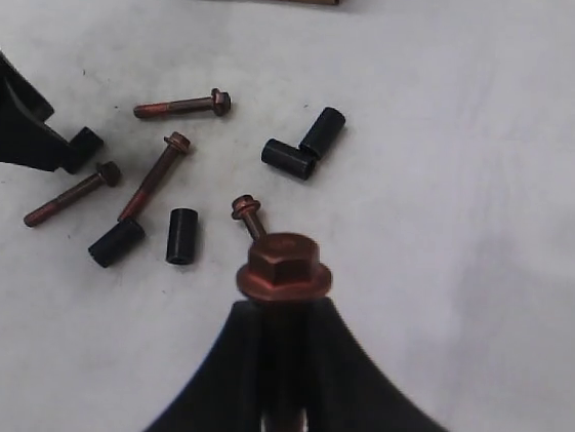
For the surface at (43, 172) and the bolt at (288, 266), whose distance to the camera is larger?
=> the surface at (43, 172)
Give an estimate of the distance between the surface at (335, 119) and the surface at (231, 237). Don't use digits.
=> ten centimetres
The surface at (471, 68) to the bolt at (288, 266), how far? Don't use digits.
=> thirty centimetres
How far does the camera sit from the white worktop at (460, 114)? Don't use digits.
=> thirty-three centimetres
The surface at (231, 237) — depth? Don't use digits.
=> thirty-three centimetres
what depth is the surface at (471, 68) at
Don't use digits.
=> thirty-four centimetres
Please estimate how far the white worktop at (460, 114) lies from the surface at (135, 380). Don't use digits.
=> twenty-six centimetres
